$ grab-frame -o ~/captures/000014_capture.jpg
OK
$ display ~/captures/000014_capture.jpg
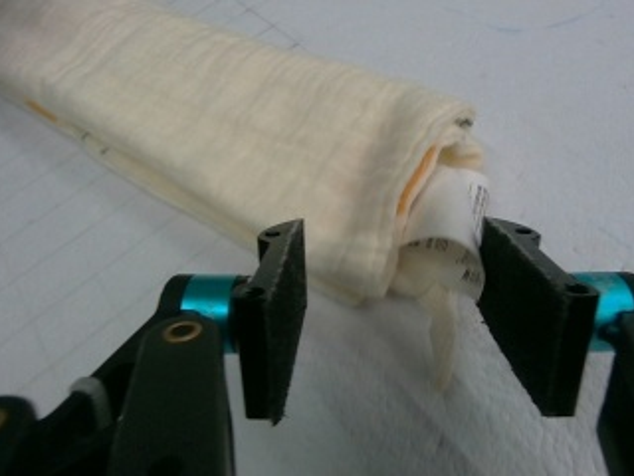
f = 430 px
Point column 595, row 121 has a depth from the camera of 14 cm.
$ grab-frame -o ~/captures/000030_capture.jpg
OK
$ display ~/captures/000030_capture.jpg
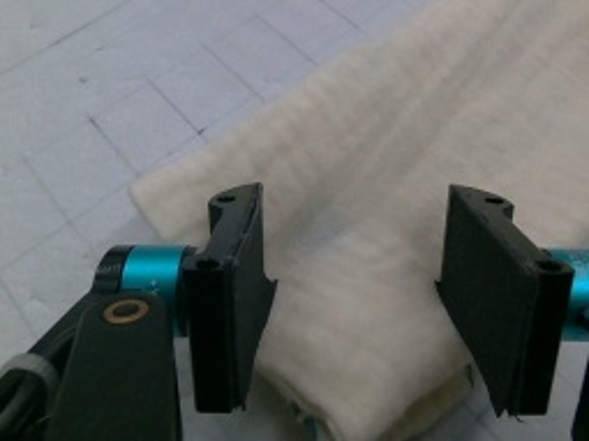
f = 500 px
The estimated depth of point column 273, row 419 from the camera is 10 cm.
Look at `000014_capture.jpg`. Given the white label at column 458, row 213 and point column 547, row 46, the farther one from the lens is point column 547, row 46.
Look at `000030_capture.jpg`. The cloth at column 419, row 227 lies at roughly 10 cm from the camera.
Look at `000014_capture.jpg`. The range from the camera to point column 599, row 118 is 15 cm.
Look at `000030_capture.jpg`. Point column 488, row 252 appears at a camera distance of 8 cm.
